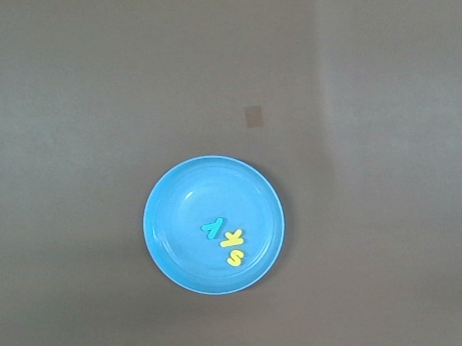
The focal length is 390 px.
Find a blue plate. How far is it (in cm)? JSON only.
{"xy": [211, 198], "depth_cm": 56.0}
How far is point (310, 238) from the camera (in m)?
0.58
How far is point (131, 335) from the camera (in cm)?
58.6
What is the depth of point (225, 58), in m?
0.55
